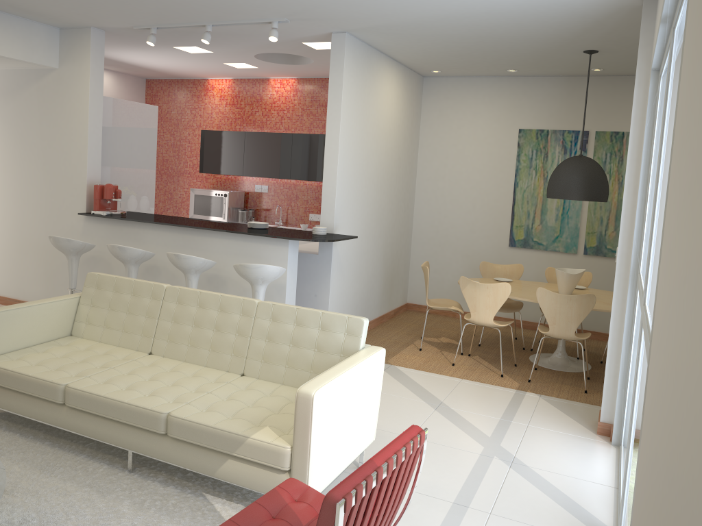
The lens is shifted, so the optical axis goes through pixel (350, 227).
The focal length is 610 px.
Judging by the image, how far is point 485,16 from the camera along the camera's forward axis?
16.6 ft

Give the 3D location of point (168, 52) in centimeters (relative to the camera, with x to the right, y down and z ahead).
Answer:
(-230, -220, 764)

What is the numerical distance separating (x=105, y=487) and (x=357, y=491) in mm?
2040

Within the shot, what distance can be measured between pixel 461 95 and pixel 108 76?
5.45m

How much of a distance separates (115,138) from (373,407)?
4949 millimetres

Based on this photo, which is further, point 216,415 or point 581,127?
point 581,127

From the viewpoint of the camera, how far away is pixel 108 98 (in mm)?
6958

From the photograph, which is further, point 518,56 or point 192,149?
point 192,149

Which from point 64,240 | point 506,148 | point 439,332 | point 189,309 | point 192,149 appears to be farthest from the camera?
point 192,149

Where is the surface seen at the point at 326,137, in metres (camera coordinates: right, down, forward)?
(-0.24, -0.90, 6.05)

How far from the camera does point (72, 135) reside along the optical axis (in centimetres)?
663

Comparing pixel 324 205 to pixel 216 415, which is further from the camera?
pixel 324 205

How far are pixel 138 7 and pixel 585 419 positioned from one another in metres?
5.22

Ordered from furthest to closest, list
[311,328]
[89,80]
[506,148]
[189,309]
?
[506,148], [89,80], [189,309], [311,328]

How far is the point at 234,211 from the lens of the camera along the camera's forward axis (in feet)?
30.1

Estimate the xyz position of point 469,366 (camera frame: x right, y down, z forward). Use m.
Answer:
(1.18, 1.38, 6.03)

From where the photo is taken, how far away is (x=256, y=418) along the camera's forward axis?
3.34m

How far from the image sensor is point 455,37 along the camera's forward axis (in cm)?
586

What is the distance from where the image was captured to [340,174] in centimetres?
609

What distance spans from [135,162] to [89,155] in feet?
2.88

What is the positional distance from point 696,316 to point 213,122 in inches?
376

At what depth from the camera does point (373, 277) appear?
7193 millimetres

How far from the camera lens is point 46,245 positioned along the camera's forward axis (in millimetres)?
6877
